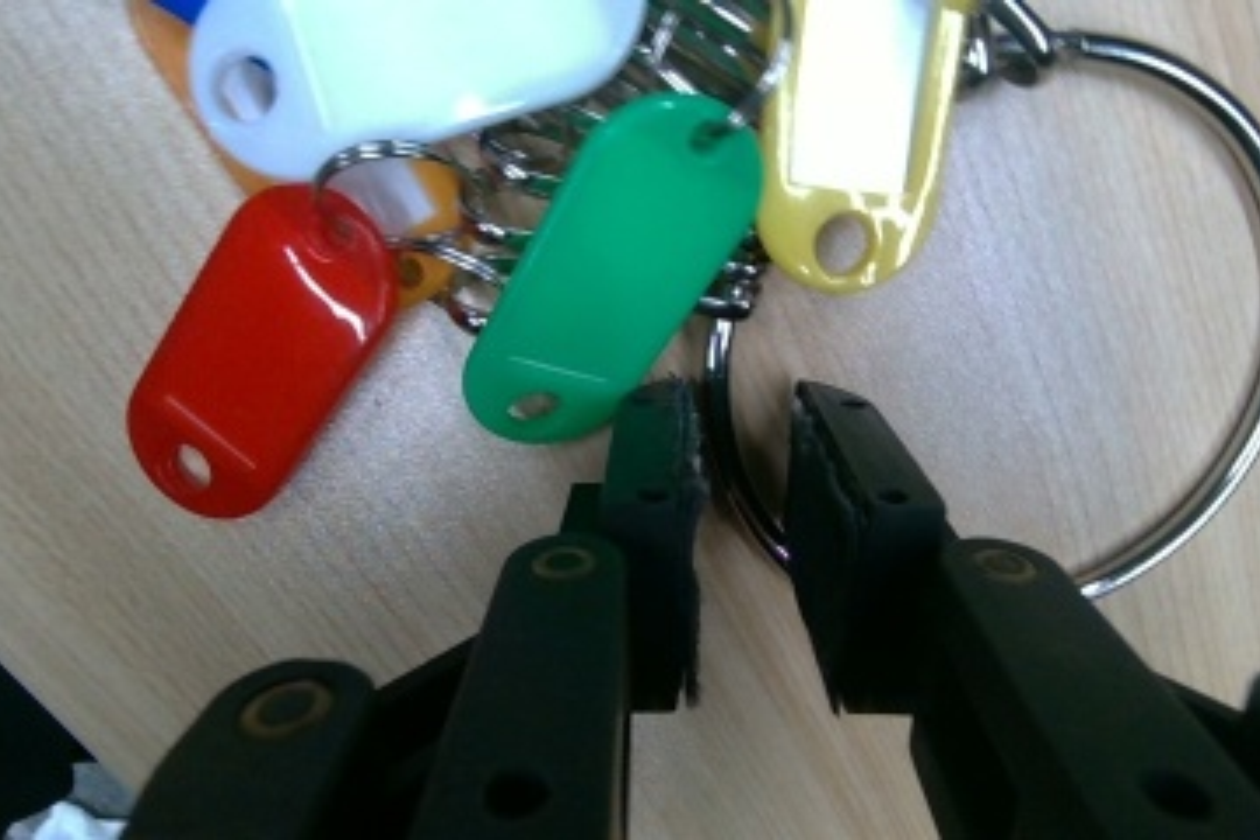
hey, in this photo is the white tag at pixel (320,75) on the left or right side of the green tag at pixel (649,215)?
left
Would the robot find the green tag at pixel (649,215) narrow enough for its fingers, which open to 40 mm?
yes
Please state how far the white tag at pixel (320,75) has to travel left/right, up/down and forward/back, in directions relative to the camera, to get to the red tag at pixel (285,316). (in millimetres)
left 9 mm, down 24 mm, forward 10 mm
Tell me whether the yellow tag at pixel (866,92) is left or right of the red tag at pixel (285,316) in the image.
right
With respect to the picture, does the red tag at pixel (285,316) head down or up to reach the yellow tag at pixel (866,92)?
up
Ignoring horizontal offset, is the white tag at pixel (320,75) down or up from the green tag at pixel (649,215) in the frame?
up
